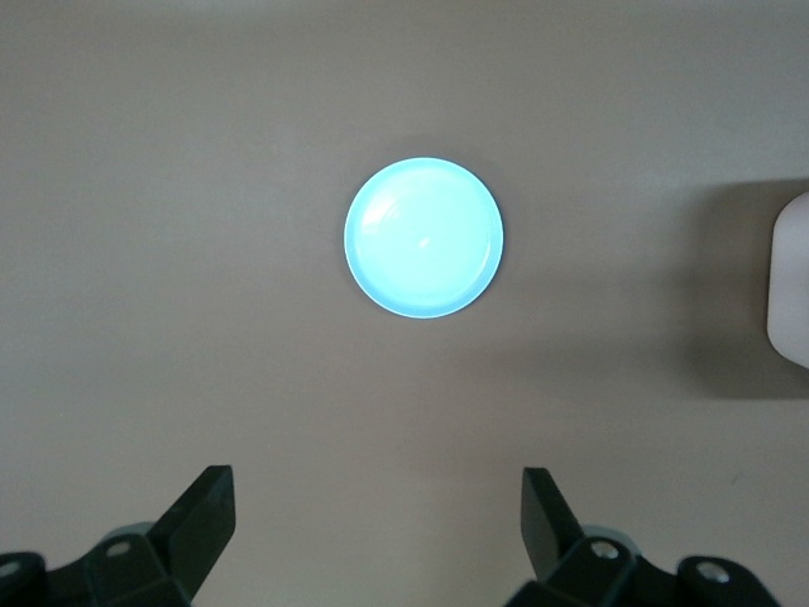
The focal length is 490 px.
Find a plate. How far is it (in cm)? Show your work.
Location: (422, 221)
Endpoints: (423, 158), (423, 318)
Apparent size = 318 − 158 = 160 px
Real size ≈ 18.5 cm
Depth = focal length × real size / apparent size = 490 × 18.5 / 160 = 56.7 cm
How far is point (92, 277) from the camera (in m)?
0.625
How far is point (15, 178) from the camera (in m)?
0.613
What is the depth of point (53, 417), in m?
0.657
